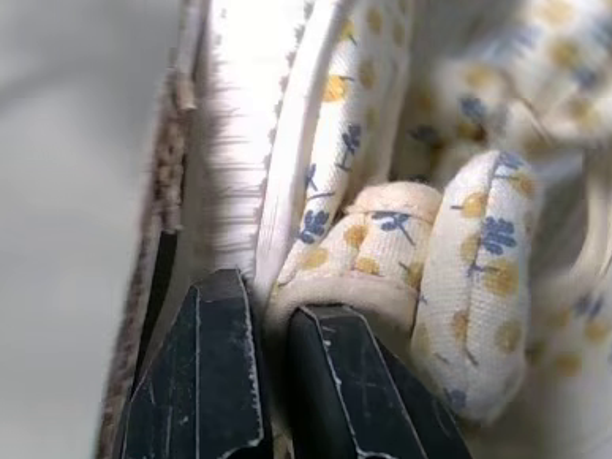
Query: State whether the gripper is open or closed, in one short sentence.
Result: The gripper looks nearly closed, with only a narrow gap between its fingers.
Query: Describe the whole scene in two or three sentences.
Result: Two dark gripper fingers with worn, pale edges reach in from the bottom of the view toward white fabric printed with yellow and blue plant-like shapes. A ribbed white strip and a worn brownish edge run up the left of the fabric, beside a plain pale grey surface. The fabric on the right is blurry.
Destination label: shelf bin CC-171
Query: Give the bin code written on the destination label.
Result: Bin CC-171
Query: Please tell me the depth of the point at <418, 198> as seen from the camera. In mm, please. No need to be exact. Just the number.
Result: 107
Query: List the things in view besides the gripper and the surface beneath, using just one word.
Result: Fabric
Query: Distance between the point at <418, 198> and the spot at pixel <252, 336> please
In mm, please. No need to be exact. Just the number.
Result: 43
